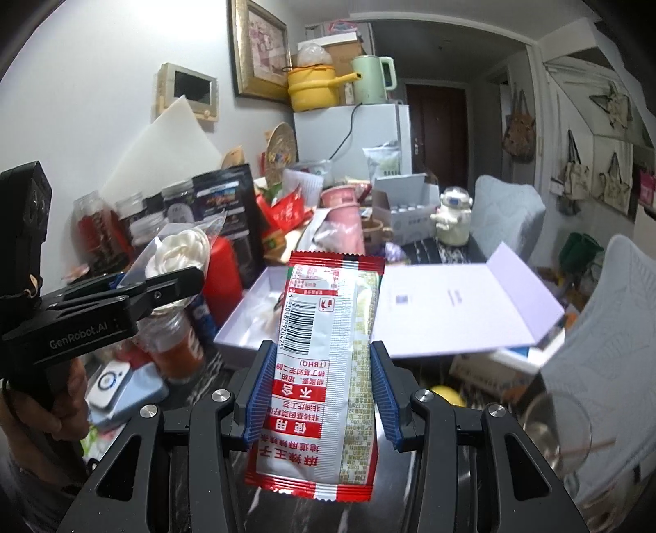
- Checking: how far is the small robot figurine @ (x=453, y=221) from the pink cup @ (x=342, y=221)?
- 31.0 cm
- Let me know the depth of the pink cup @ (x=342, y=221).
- 54.5 cm
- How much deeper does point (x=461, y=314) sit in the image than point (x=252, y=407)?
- 23.7 cm
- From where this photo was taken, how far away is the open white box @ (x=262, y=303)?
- 49.6 cm
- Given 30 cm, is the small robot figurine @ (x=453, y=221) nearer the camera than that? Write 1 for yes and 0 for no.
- 0
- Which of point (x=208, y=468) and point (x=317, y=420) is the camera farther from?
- point (x=317, y=420)
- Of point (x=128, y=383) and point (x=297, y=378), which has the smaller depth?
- point (x=297, y=378)
